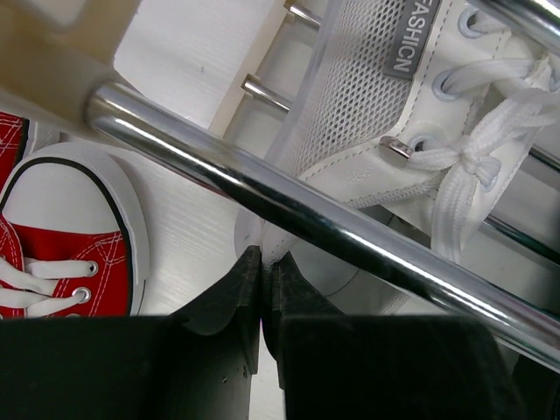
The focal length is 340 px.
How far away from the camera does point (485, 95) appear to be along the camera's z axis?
10.2 cm

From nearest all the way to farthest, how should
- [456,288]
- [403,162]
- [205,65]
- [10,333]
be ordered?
[10,333] → [456,288] → [403,162] → [205,65]

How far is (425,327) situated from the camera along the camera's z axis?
0.033 meters

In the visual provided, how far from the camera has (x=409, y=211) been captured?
0.396 feet

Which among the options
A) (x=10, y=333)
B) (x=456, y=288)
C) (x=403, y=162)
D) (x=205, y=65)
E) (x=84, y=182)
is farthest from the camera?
(x=205, y=65)

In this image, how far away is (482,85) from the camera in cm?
10.2

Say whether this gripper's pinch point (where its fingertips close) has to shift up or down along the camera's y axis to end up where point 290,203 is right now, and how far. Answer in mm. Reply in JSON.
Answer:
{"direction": "up", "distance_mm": 19}

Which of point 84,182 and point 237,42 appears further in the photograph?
point 237,42

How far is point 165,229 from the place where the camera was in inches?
9.68

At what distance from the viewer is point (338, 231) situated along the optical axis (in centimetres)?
8.3

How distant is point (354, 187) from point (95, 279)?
0.173 metres

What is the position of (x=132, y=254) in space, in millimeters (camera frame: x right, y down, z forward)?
(-97, 25, 220)

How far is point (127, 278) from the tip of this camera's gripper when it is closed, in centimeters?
12.0

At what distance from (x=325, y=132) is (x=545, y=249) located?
24.0 cm

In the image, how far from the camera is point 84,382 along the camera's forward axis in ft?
0.099

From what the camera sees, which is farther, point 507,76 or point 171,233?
point 171,233

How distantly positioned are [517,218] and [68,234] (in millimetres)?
309

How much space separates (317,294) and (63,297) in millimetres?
173

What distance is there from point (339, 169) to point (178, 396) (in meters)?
0.084

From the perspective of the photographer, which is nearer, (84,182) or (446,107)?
(446,107)

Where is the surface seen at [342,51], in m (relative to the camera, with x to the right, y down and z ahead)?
(0.019, -0.053, 0.109)

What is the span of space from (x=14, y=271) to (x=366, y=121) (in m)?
0.202

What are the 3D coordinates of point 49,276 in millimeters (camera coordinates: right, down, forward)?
(-133, 35, 193)

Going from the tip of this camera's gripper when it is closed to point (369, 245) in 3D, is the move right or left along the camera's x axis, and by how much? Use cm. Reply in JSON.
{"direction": "right", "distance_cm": 2.7}

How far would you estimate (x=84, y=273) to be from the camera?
200 millimetres

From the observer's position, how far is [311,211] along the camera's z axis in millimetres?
81

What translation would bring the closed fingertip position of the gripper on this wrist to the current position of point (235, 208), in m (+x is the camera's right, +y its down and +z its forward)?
(-0.028, -0.021, 0.098)
